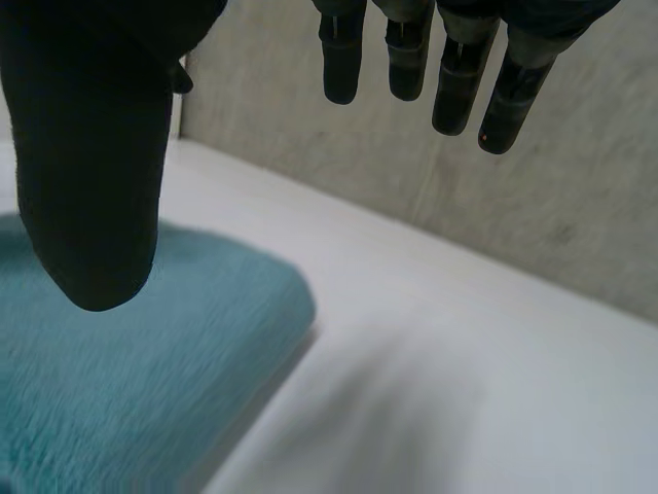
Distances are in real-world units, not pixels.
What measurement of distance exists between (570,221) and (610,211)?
0.047m

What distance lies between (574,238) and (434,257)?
0.191 m

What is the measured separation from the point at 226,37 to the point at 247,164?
250 mm

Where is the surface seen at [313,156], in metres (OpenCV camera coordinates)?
(-0.023, -0.160, 0.748)

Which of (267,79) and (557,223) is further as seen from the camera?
(267,79)

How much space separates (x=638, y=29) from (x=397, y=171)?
1.127ft

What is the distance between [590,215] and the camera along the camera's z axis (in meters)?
0.536

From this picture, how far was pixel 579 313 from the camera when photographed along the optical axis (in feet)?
1.670

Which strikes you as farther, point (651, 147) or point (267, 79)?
point (267, 79)

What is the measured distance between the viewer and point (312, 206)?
667 mm

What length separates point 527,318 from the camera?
0.468 m

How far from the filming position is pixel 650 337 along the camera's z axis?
0.492m

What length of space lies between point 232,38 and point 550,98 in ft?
1.916

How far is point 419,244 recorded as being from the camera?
0.608 meters

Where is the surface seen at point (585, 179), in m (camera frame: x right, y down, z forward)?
(0.344, -0.085, 0.531)

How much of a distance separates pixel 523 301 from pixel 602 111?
25.9 cm

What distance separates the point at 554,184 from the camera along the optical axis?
1.807 ft

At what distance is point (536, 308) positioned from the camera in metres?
0.493

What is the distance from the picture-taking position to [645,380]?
410 millimetres

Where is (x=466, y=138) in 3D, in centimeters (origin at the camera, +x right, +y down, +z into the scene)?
(20.9, -15.6, 59.9)

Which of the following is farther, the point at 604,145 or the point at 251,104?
the point at 251,104
